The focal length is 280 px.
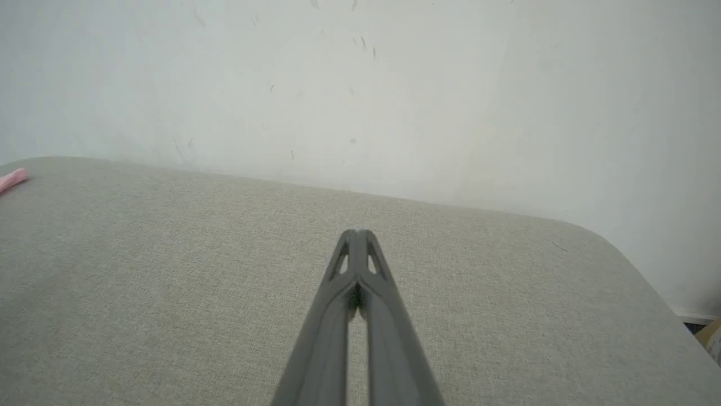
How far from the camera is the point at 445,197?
0.568 metres

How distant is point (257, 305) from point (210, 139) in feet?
1.514

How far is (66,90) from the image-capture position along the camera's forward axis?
57.3 centimetres

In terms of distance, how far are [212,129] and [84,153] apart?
0.387 m

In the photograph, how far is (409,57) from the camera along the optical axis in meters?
0.439

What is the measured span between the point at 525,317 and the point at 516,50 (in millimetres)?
376

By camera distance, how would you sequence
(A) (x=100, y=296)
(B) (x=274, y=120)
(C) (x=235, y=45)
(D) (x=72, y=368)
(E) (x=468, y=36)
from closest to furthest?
1. (D) (x=72, y=368)
2. (A) (x=100, y=296)
3. (E) (x=468, y=36)
4. (C) (x=235, y=45)
5. (B) (x=274, y=120)

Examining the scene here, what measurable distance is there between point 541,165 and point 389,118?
29.0 centimetres

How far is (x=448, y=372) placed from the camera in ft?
0.709

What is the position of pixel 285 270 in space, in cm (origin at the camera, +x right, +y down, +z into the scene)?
(-7.4, 7.0, 28.3)

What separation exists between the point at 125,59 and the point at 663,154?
991mm

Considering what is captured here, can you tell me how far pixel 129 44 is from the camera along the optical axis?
49.7cm

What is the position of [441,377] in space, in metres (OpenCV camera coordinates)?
(0.064, 0.135, 0.212)

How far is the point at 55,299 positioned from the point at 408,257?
1.114 feet

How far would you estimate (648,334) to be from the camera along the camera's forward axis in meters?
0.267

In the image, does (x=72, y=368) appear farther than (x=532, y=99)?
No

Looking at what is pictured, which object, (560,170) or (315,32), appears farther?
(560,170)

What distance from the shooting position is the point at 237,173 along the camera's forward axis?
0.620 metres

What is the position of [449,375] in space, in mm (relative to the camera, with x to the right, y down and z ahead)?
(71, 135, 214)

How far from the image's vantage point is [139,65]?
51.7cm

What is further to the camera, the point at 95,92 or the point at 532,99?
the point at 95,92

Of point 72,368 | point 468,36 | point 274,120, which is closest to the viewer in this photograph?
point 72,368

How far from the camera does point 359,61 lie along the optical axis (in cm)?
45.3
